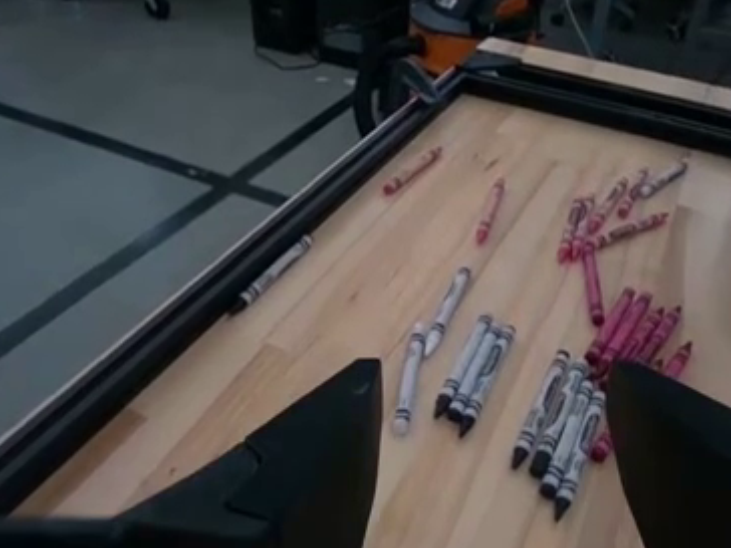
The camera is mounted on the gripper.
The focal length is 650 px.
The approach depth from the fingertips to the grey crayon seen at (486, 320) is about 287 millimeters.
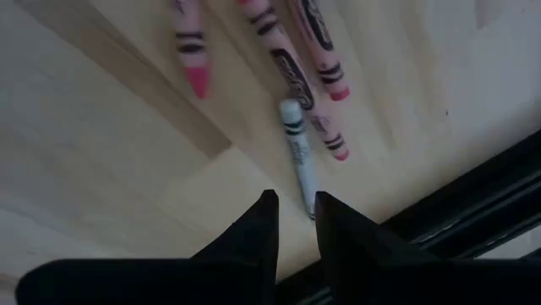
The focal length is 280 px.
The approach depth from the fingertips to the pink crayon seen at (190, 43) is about 6 millimeters.
